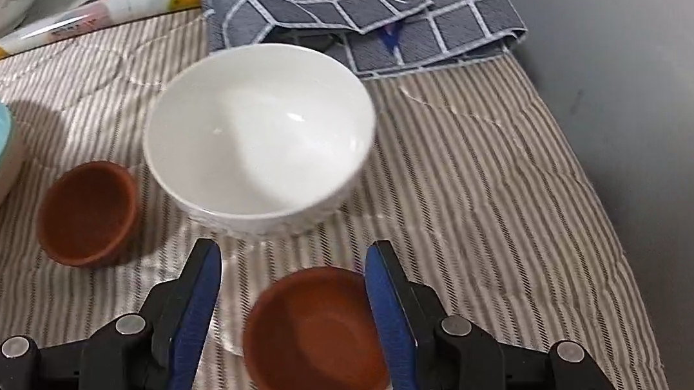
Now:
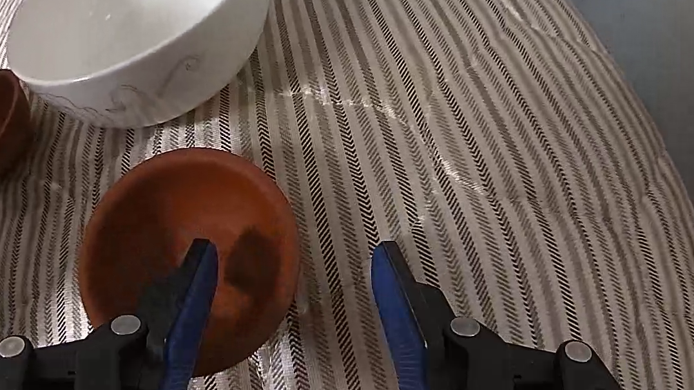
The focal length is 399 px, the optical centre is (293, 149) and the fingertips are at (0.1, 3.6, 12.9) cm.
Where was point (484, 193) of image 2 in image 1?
[499, 291]
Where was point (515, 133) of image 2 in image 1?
[519, 247]
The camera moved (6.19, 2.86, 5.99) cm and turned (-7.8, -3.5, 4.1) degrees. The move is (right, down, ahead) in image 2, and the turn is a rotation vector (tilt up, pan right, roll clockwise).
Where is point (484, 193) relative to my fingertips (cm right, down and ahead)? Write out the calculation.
Same point in image 1: (499, 291)
Lens distortion: too large to triangulate
Depth ≈ 13.5 cm
Right of the camera ≈ 7.1 cm
Down from the camera ≈ 1.6 cm
From the fingertips = (right, down, depth) - fingertips = (7.1, 1.6, 13.5) - (0.1, 3.6, 12.9) = (7.0, -2.0, 0.6) cm
Between the fingers? no
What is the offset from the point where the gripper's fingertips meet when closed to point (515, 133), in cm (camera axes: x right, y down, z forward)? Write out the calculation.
Same point in image 1: (519, 247)
Lens distortion: too large to triangulate
Depth ≈ 14.4 cm
Right of the camera ≈ 9.0 cm
Down from the camera ≈ -0.7 cm
From the fingertips = (right, down, depth) - fingertips = (9.0, -0.7, 14.4) - (0.1, 3.6, 12.9) = (8.9, -4.3, 1.5) cm
Between the fingers? no
